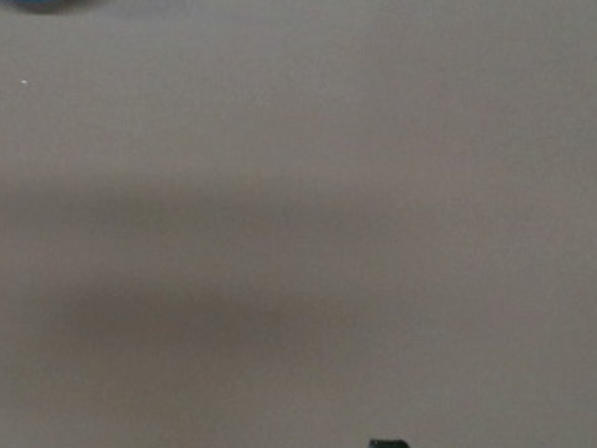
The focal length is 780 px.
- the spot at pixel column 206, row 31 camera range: 52.8cm
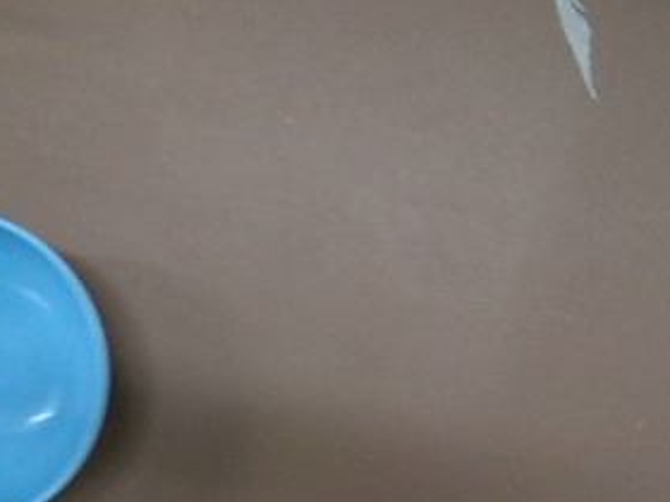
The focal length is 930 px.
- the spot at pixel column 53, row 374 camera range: 40.4cm
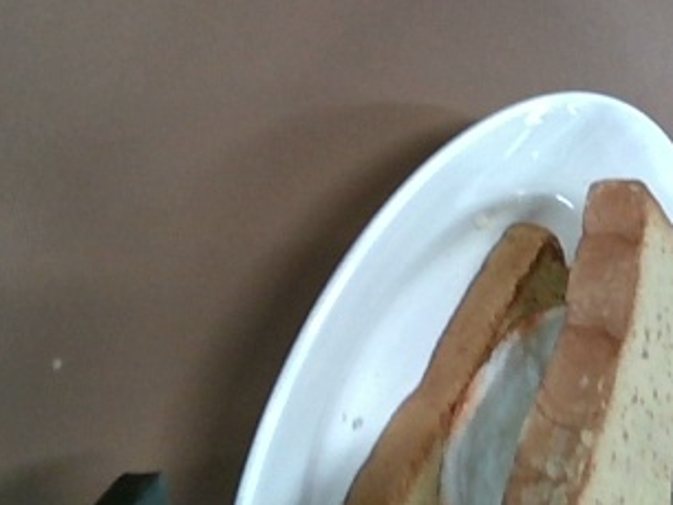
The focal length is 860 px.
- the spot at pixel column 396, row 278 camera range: 21.6cm
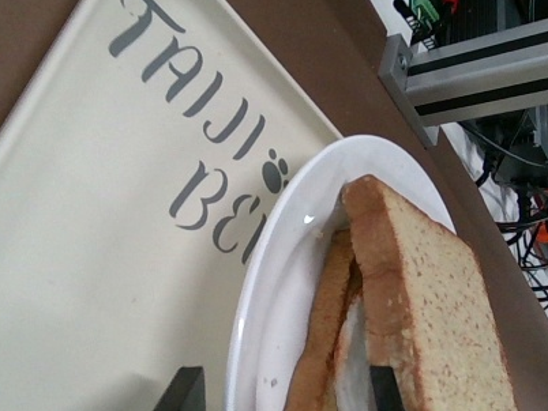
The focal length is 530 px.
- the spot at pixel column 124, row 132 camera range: 17.8cm
